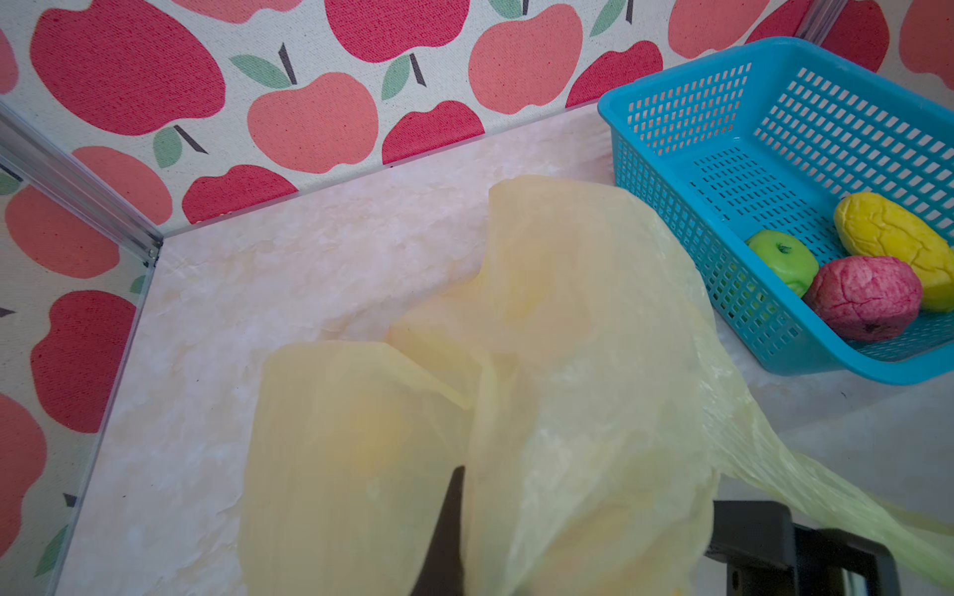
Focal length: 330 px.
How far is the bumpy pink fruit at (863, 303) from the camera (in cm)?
26.3
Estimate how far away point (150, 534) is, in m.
0.312
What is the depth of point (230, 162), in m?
0.516
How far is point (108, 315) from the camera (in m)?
0.479
